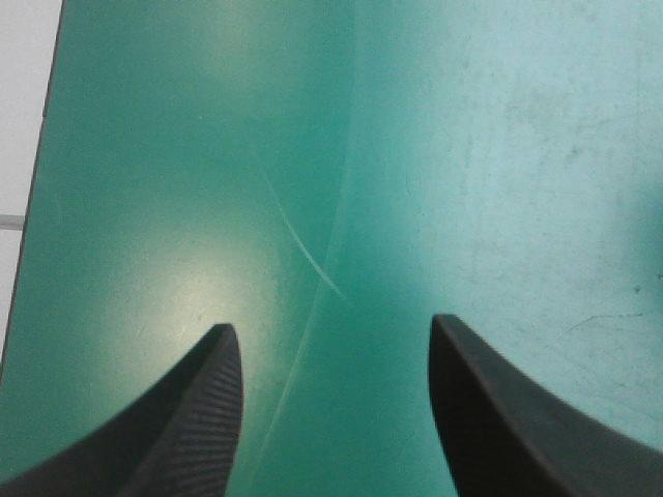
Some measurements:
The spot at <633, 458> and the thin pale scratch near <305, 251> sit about 24 cm from each other.
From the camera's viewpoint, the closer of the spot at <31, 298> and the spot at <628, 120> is the spot at <628, 120>.
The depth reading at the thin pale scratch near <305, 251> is 30 cm.
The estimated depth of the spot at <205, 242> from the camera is 31 cm.
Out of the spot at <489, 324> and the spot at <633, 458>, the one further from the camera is the spot at <489, 324>.
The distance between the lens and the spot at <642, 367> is 27 cm.
